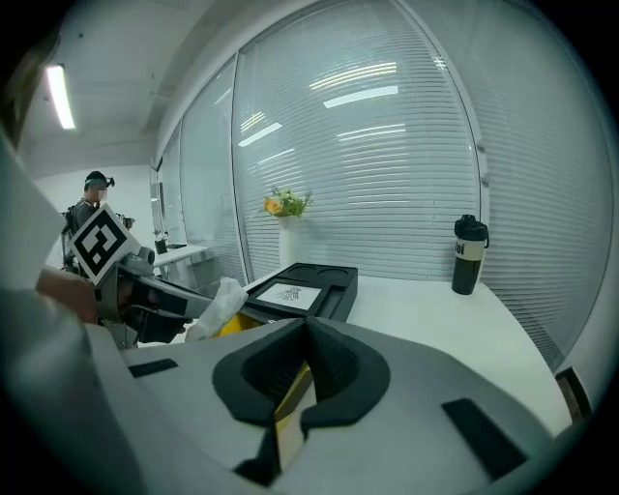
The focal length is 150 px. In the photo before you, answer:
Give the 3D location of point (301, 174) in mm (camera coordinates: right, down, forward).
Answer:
(-36, -290, 565)

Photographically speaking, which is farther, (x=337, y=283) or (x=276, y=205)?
(x=276, y=205)

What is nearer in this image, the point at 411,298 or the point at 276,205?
the point at 411,298

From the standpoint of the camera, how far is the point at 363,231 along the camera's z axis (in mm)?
500

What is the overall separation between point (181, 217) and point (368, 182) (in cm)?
191.3

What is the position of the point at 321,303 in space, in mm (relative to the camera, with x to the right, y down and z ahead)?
(21, 104, 250)

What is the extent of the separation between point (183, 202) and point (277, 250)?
55.37 inches

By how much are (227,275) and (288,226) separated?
2.767 ft

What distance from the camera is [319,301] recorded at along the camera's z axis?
0.832ft

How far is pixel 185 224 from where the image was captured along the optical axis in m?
1.326

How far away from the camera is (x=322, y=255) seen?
599 millimetres

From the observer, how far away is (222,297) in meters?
0.150

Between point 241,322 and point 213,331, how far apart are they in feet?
0.552

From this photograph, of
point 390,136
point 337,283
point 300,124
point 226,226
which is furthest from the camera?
point 226,226

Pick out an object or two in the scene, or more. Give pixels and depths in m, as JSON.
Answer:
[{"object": "tissue", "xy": [218, 308], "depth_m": 0.139}]

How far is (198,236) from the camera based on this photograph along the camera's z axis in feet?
3.852

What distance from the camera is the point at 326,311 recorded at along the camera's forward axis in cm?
23.6

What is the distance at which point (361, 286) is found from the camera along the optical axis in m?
0.449
